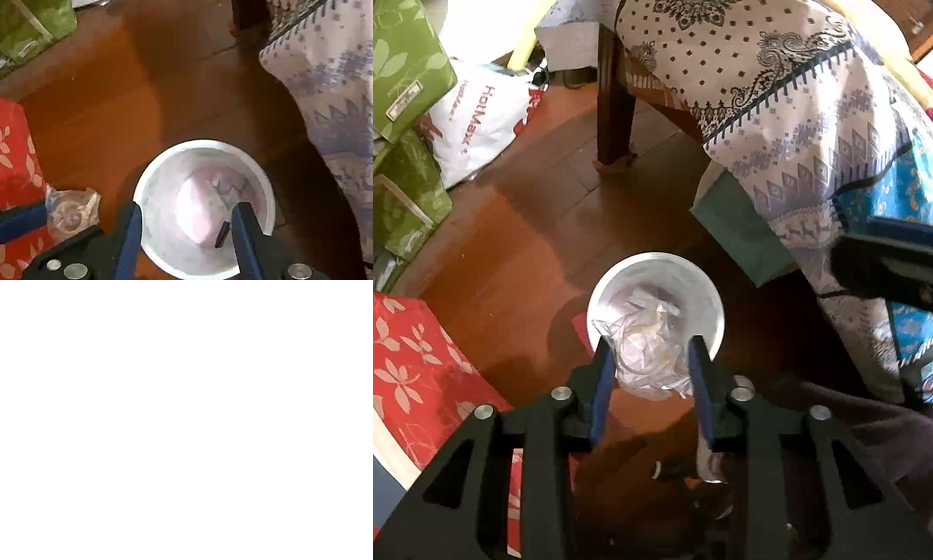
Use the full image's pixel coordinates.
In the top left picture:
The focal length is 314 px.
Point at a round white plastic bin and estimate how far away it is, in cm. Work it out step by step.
Pixel: (261, 186)
Edge pixels: (155, 265), (248, 154)
Span in the image = sqrt((248 - 155)^2 + (265 - 154)^2) = 145 px
Real span ≈ 18.8 cm
Depth = focal length * real span / span in the image = 314 * 18.8 / 145 = 40.7 cm
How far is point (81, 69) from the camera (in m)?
0.693
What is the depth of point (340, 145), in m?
0.220
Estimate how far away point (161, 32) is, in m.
0.671
